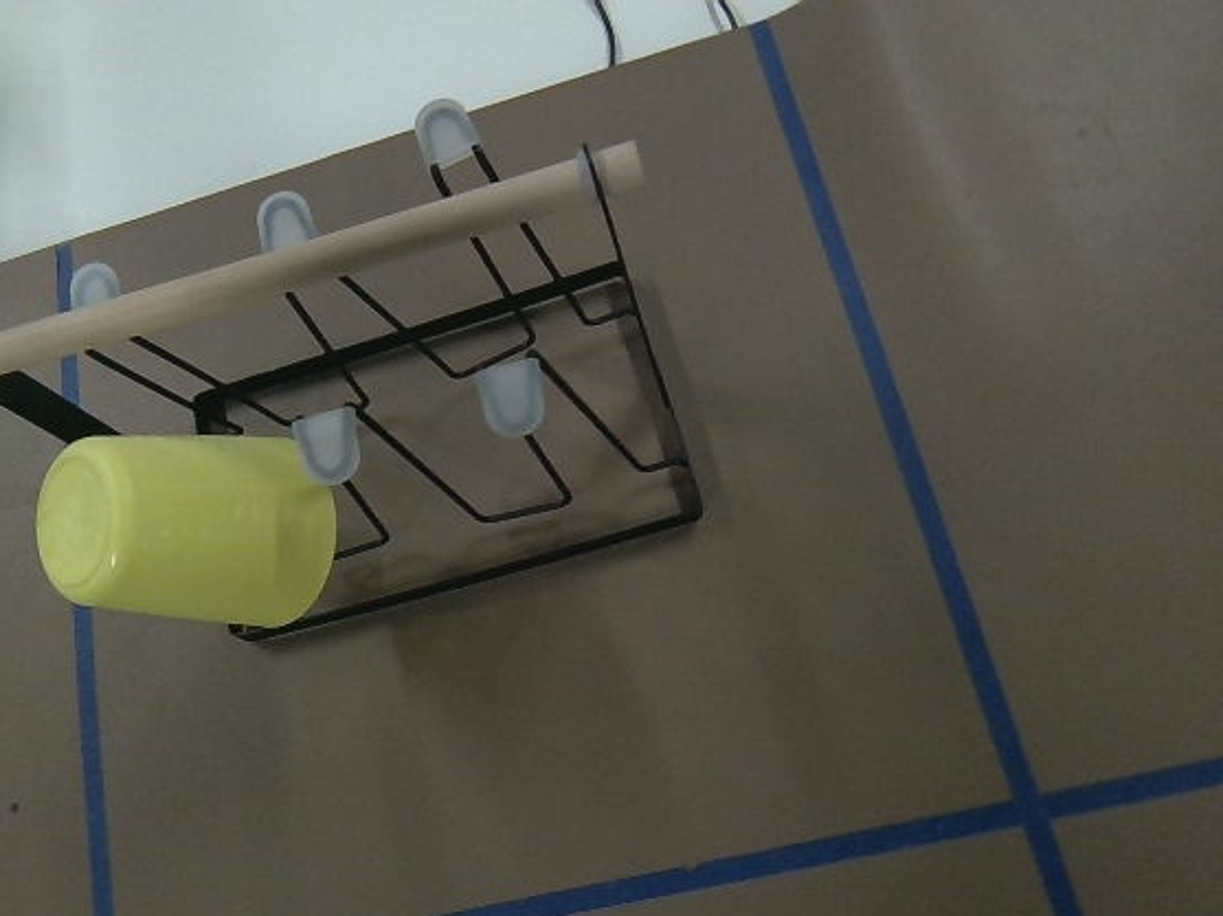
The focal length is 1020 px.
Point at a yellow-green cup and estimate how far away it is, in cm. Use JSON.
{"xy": [194, 528], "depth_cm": 34.4}
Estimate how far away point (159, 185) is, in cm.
71.5
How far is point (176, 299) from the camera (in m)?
0.333
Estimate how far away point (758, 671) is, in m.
0.435
